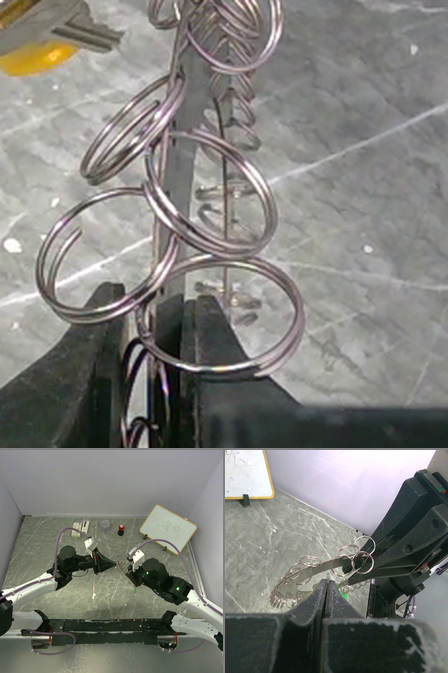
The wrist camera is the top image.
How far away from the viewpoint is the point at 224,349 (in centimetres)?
10.9

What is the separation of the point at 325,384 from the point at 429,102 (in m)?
0.153

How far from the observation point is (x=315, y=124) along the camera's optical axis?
390mm

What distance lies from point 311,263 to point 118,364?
10.58 inches

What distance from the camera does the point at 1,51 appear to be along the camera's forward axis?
134mm

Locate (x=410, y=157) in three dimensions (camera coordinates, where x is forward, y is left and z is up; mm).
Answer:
(392, -93, 34)

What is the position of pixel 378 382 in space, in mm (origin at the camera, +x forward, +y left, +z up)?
(371, -73, -75)

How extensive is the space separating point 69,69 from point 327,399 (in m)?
0.205

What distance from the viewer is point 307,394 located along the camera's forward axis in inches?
14.44

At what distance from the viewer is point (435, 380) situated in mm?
374

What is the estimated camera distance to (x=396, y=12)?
1.328 feet

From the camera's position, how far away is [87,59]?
38.4 centimetres

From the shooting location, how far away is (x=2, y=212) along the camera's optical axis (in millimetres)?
367

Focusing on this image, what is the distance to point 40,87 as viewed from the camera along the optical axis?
0.379 meters

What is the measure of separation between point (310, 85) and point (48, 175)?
139mm

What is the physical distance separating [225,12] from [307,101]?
24.4 cm

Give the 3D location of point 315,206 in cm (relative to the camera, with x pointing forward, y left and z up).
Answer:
(38.3, -4.5, 0.9)
